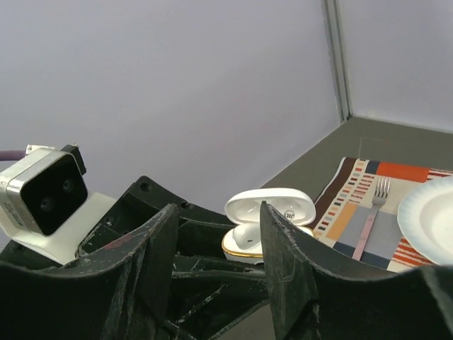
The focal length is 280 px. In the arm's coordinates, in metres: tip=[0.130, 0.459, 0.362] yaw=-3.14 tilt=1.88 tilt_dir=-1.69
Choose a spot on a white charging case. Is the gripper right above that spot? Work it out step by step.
White charging case: at (241, 244)
Spot straight below the gripper: (232, 237)
Gap right in the picture ≈ 0.005 m
Gap up in the picture ≈ -0.005 m
Picture right, in the arm's axes = (cos(yaw), sin(yaw)) = (cos(-3.14), sin(-3.14)) = (-1.000, -0.002)
Picture up, in the arm's axes = (-sin(yaw), cos(yaw)) = (0.002, -1.000)
Move = gap right × picture right + gap up × picture up = 0.005 × (-1.000, -0.002) + (-0.005) × (0.002, -1.000) = (-0.005, 0.005) m
New position = tip + move = (0.130, 0.459) + (-0.005, 0.005) = (0.125, 0.464) m
Distance to move = √((-0.005)² + 0.005²) = 0.007 m
Lined up (within 0.02 m)? 0.007 < 0.02, so yes
